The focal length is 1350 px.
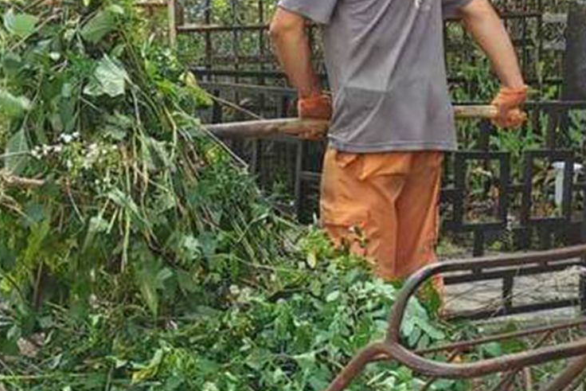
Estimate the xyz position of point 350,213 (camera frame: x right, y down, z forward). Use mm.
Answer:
(197, 62, 4605)

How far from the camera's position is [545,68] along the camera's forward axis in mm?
9556

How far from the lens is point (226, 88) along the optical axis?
7.84m

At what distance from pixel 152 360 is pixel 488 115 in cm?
170

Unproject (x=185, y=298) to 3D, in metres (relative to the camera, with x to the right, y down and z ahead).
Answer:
(-0.32, 0.30, 4.03)

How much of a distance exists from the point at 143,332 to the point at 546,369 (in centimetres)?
166

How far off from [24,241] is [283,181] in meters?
3.43

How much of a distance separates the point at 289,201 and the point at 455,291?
0.94 metres

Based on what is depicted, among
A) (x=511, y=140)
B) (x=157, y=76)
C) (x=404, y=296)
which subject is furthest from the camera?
(x=511, y=140)

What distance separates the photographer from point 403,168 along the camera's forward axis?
457 cm

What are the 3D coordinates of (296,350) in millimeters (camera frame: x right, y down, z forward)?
(10, 423, 3692)

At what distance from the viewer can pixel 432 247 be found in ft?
15.8

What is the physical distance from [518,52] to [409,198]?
16.1 feet

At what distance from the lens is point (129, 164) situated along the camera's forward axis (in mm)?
3832

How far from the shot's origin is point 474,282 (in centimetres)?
607

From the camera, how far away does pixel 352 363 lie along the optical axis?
2.87m

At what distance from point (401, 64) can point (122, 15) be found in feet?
3.35

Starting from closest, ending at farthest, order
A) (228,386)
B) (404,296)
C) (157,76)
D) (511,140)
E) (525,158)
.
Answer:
1. (404,296)
2. (228,386)
3. (157,76)
4. (525,158)
5. (511,140)

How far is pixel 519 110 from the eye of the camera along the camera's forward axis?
485cm

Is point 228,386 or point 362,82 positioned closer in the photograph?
point 228,386

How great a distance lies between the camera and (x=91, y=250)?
3.85 meters

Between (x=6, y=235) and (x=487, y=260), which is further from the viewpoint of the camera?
(x=6, y=235)

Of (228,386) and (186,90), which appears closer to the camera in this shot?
(228,386)
